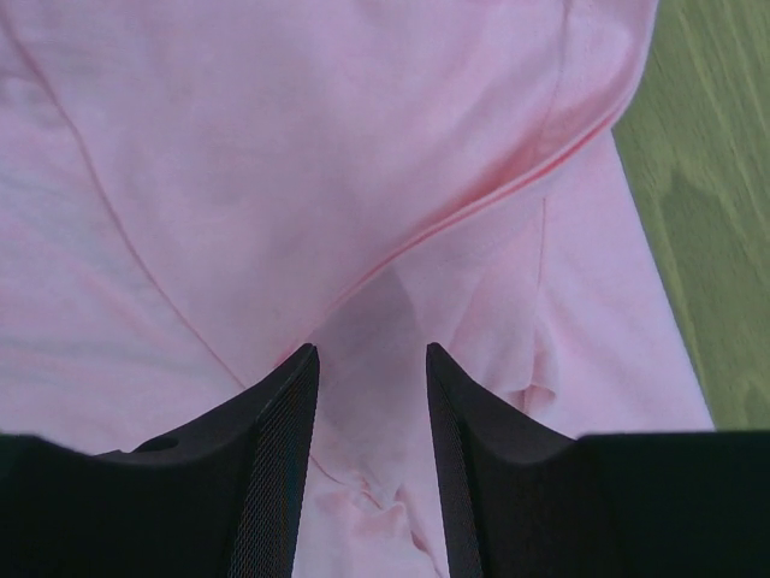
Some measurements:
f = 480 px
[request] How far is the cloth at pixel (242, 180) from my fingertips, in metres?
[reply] 0.069 metres
